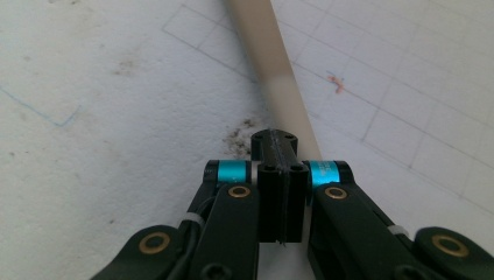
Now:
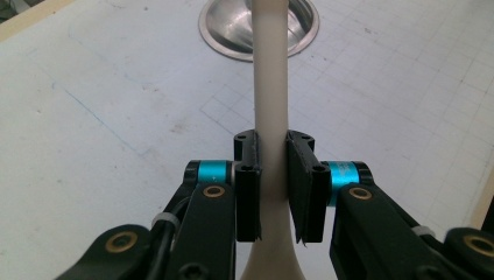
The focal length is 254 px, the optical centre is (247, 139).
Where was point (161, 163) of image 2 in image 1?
[103, 137]
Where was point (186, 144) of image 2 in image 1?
[147, 94]
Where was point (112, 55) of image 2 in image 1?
out of view
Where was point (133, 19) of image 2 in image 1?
out of view
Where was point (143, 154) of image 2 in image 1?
[66, 123]
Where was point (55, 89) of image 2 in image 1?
out of view
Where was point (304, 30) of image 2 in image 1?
out of view
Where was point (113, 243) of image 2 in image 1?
on the gripper
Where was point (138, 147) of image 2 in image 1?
[53, 111]
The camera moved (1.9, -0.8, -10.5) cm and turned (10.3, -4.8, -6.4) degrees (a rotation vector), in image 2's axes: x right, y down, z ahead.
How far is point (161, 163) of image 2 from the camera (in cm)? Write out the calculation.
Match in image 1: (103, 137)
Lens distortion: small
Corrected for the turn = (103, 137) rotated by (-10.3, 4.8, 6.4) degrees = (127, 168)
Disparity in x = 127 − 161 = -34 px
Pixels from centre = 127 − 247 = -120 px
Depth = (focal length × move right − pixels from centre × move ahead) ÷ disparity = (254 × 1.9 − (-120) × (-10.5)) ÷ (-34) = (482.6 − 1260) ÷ (-34) = -777.4 ÷ (-34) = 22.9 cm
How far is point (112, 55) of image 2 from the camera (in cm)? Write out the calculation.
Match in image 1: out of view, so can't triangulate
Depth ≈ 29.4 cm
